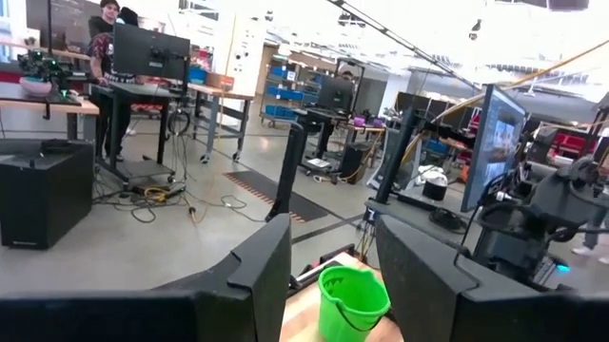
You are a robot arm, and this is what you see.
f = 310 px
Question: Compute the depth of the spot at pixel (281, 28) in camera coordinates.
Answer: 18.4 feet

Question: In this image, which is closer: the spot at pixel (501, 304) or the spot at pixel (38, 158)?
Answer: the spot at pixel (501, 304)

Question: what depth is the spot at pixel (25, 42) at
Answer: 11.9 feet

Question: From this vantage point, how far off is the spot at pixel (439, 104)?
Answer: 17.2 feet

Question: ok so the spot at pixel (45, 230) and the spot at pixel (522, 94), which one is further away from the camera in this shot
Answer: the spot at pixel (522, 94)

